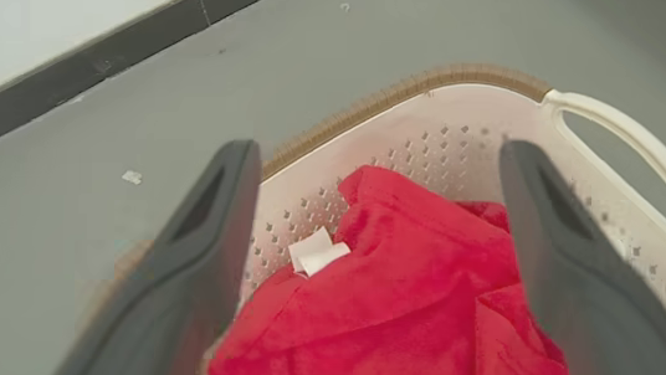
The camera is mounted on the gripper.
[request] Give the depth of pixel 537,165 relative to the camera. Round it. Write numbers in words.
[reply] nine centimetres
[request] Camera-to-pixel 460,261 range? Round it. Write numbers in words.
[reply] thirty-two centimetres
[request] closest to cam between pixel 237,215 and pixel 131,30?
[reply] pixel 237,215
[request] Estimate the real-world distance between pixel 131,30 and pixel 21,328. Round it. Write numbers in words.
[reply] twenty-four centimetres
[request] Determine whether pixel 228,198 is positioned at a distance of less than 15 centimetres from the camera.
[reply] yes
